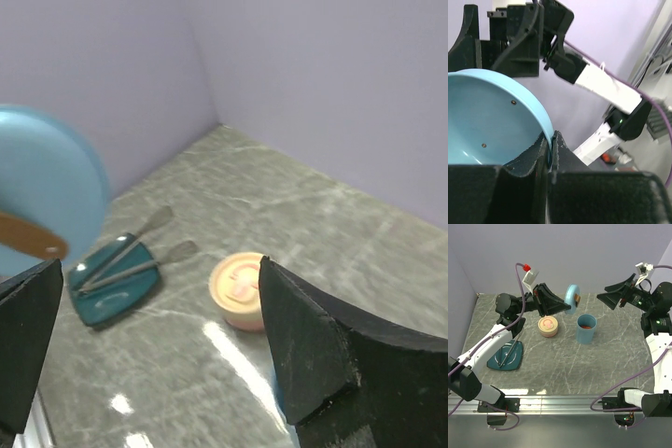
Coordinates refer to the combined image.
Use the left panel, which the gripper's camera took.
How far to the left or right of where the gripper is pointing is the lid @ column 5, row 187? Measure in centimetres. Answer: left 8.5
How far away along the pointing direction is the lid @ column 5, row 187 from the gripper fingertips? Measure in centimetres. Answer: 5.9
